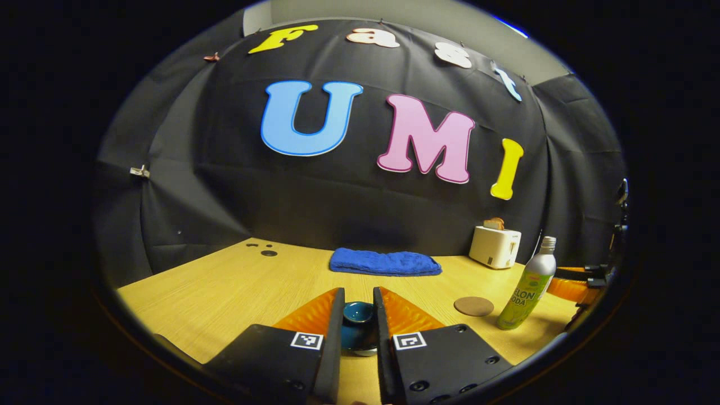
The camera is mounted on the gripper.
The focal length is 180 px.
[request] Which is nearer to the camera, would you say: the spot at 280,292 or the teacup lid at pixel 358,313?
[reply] the teacup lid at pixel 358,313
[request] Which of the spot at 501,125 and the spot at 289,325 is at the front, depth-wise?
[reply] the spot at 289,325
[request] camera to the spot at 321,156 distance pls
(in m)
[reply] around 0.570 m
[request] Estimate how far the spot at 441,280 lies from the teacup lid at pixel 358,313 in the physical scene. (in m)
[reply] around 0.418 m
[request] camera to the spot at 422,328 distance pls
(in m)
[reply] around 0.074 m
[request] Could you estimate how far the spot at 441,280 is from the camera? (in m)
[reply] around 0.435 m
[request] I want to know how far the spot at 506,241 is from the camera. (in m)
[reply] around 0.495 m
